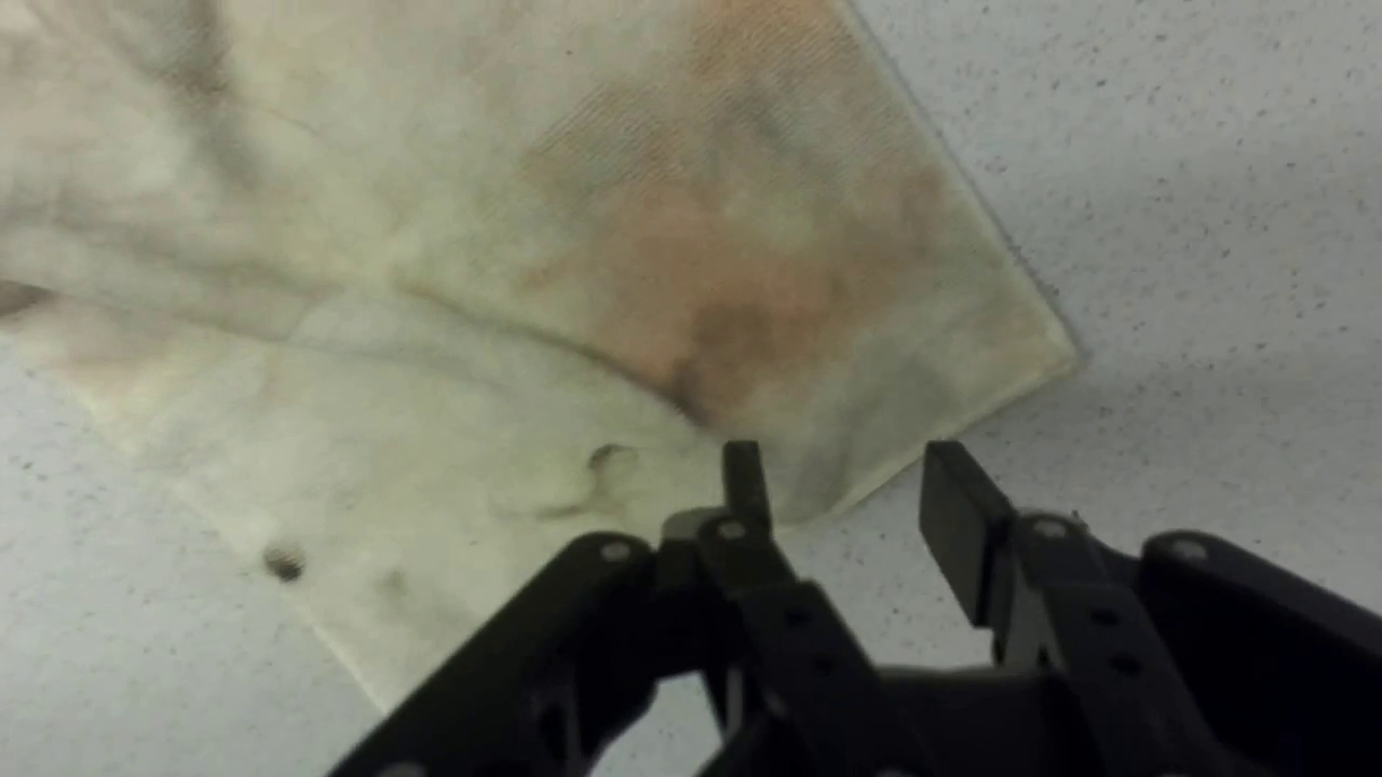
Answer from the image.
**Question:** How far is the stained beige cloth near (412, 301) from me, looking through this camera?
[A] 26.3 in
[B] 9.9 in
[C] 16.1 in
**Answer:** [B] 9.9 in

